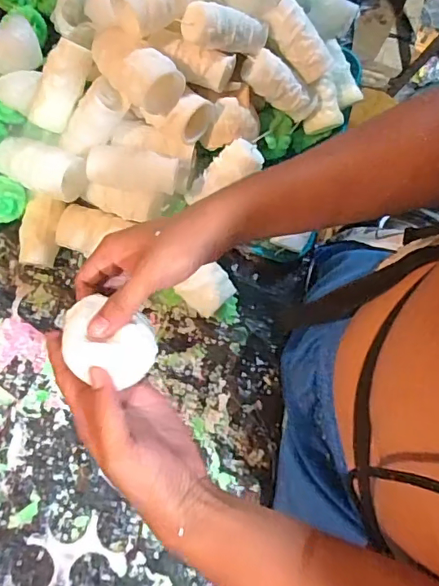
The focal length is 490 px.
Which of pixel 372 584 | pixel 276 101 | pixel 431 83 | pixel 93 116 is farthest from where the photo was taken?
pixel 431 83

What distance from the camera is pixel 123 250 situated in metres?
0.40

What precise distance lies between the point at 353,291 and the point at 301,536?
7.90 inches

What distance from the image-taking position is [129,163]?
575 mm

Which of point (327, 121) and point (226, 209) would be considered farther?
point (327, 121)

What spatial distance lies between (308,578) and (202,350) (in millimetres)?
351

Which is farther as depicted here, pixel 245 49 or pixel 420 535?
pixel 245 49

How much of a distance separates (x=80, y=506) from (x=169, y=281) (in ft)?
1.32

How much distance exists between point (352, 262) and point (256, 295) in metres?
0.15

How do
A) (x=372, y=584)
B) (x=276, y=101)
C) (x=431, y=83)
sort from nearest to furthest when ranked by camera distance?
(x=372, y=584) → (x=276, y=101) → (x=431, y=83)

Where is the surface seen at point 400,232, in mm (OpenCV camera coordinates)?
(197, -72, 556)

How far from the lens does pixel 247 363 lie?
0.69m

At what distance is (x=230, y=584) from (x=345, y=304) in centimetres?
23.8

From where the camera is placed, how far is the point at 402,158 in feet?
1.30

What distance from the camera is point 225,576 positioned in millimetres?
364

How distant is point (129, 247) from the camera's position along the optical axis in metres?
0.40

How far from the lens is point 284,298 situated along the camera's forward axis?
692mm

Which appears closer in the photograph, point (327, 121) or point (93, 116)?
point (93, 116)

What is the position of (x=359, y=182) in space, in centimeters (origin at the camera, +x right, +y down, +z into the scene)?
(11.5, -9.5, 40.6)

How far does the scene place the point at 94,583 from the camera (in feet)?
2.13

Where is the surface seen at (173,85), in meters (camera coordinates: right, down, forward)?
(-0.053, -0.240, 0.528)

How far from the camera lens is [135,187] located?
599 millimetres

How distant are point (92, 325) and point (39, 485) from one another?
36.9 cm
